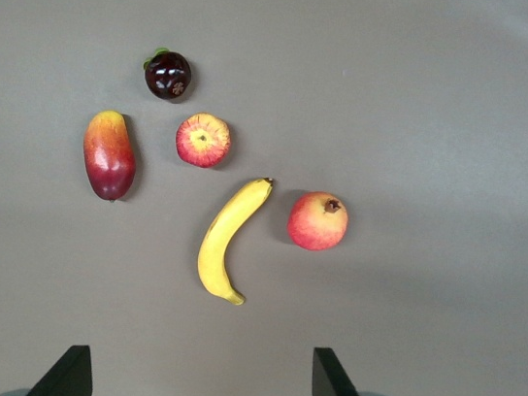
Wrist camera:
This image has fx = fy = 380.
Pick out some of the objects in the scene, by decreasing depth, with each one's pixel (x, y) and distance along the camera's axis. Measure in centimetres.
yellow banana: [212, 271], 53.4 cm
red mango: [110, 162], 49.6 cm
red yellow apple: [203, 140], 47.4 cm
red yellow apple: [317, 220], 47.1 cm

